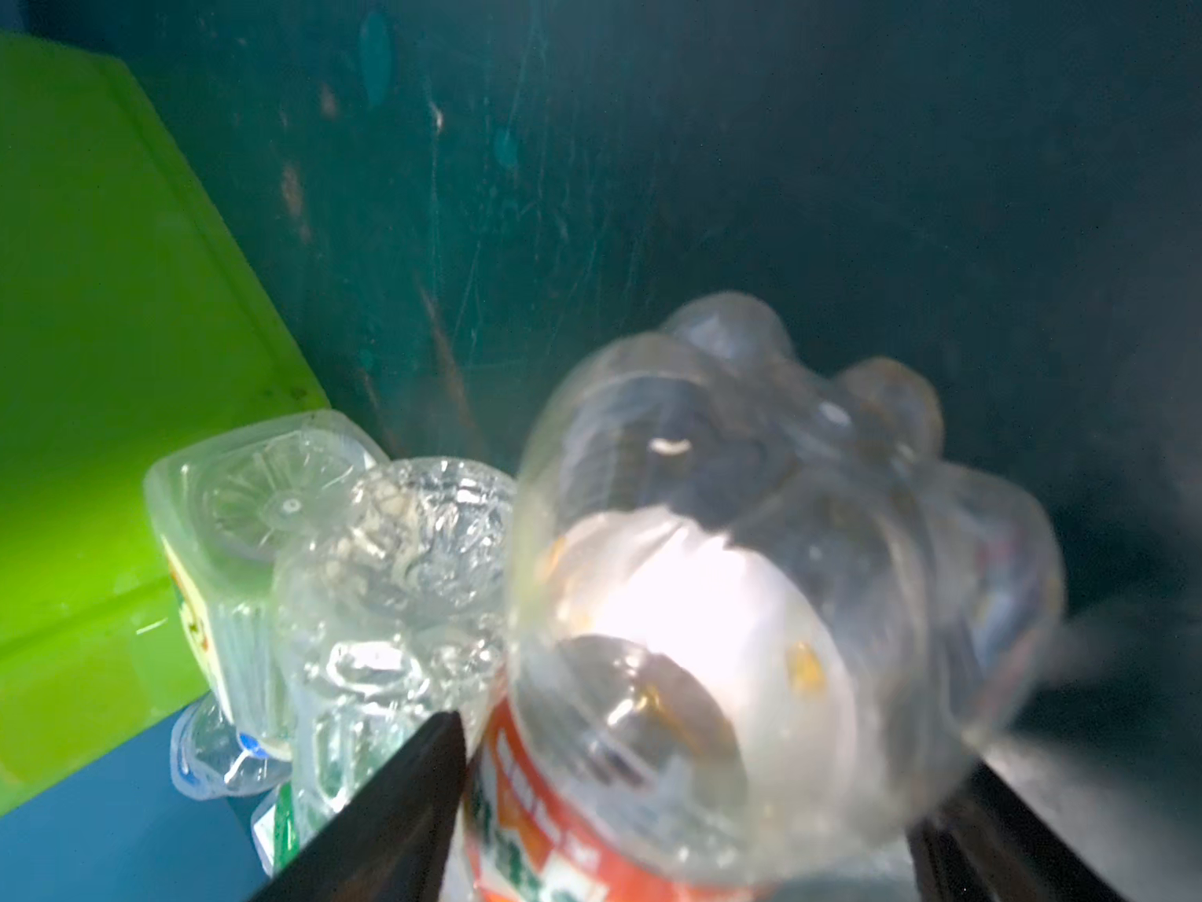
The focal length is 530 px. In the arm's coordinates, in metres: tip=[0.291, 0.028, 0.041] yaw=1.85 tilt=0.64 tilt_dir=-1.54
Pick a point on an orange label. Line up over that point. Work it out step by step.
Orange label: pixel (567, 892)
Going straight down, the gripper lands at: (653, 735)
Offset right in the image ≈ 0.003 m
Offset up in the image ≈ -0.004 m
Image right, in the arm's axes = (cos(yaw), sin(yaw)) = (cos(1.85), sin(1.85)) = (-0.276, 0.961)
Image up, in the arm's axes = (-sin(yaw), cos(yaw)) = (-0.961, -0.276)
Move = offset right · image right + offset up · image up = 0.003 · (-0.276, 0.961) + (-0.004) · (-0.961, -0.276) = (0.003, 0.004) m
New position = tip + move = (0.291, 0.028) + (0.003, 0.004) = (0.294, 0.032) m
Distance to move = √(0.003² + 0.004²) = 0.005 m
Lined up before moving (within 0.02 m)? 0.005 < 0.02, so yes
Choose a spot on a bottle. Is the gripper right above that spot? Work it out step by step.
Bottle: pixel (388, 587)
Going straight down, the gripper lands at: (653, 735)
Offset right in the image ≈ -0.056 m
Offset up in the image ≈ 0.015 m
Image right, in the arm's axes = (cos(yaw), sin(yaw)) = (cos(1.85), sin(1.85)) = (-0.276, 0.961)
Image up, in the arm's axes = (-sin(yaw), cos(yaw)) = (-0.961, -0.276)
Move = offset right · image right + offset up · image up = -0.056 · (-0.276, 0.961) + 0.015 · (-0.961, -0.276) = (0.001, -0.058) m
New position = tip + move = (0.291, 0.028) + (0.001, -0.058) = (0.292, -0.030) m
Distance to move = √(0.001² + (-0.058)²) = 0.058 m
Lined up (within 0.02 m)? 0.058 ≥ 0.02, so no
